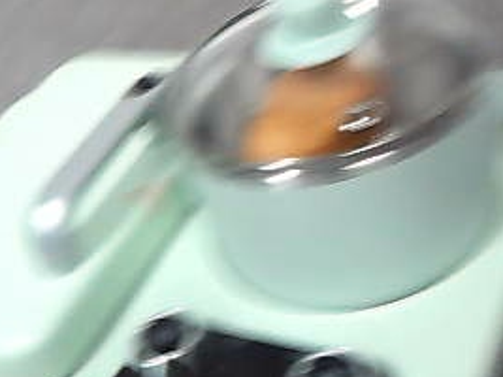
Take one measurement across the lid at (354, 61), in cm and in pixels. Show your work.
Physical size ~ 15.3 cm
Opposite edges: (177, 135), (482, 9)
Size in the image = sqrt((482 - 177)**2 + (135 - 9)**2) = 330 px
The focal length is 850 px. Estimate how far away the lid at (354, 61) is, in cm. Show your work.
Depth = focal length * physical size / size in the image = 850 * 15.3 / 330 = 39.4 cm
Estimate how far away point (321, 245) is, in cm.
38.3
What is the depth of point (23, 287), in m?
0.450
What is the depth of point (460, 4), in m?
0.402
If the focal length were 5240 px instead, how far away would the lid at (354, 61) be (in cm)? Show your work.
Depth = focal length * physical size / size in the image = 5240 * 15.3 / 330 = 242.9 cm
